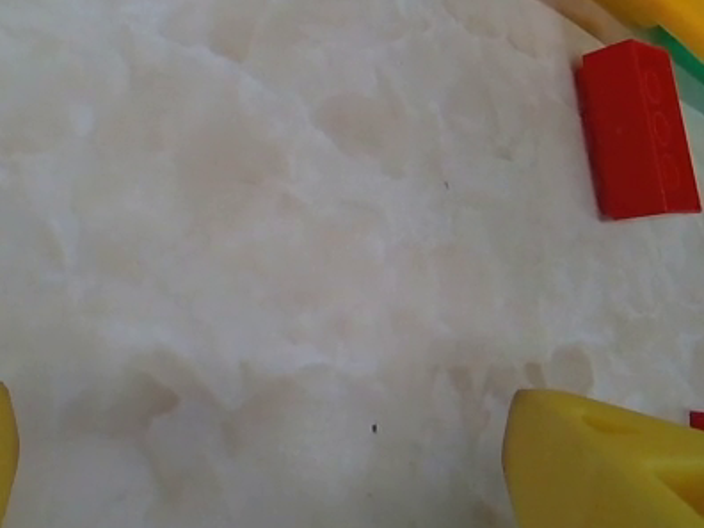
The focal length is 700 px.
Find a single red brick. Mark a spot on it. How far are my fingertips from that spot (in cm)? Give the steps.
Where the fingertips would meet: pixel (260, 421), depth ~ 9.4 cm
Single red brick: pixel (639, 130), depth ~ 24.7 cm
Ahead = object depth - fingertip depth = 24.7 - 9.4 = 15.3 cm
Right of the fingertips ~ 13.6 cm
Down from the fingertips ~ -4.7 cm
Straight-line distance = sqrt(ahead**2 + right**2 + down**2) = sqrt(15.3**2 + 13.6**2 + (-4.7)**2) = 21.0 cm
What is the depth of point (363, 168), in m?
0.186
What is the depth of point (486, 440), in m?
0.194
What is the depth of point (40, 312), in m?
0.126
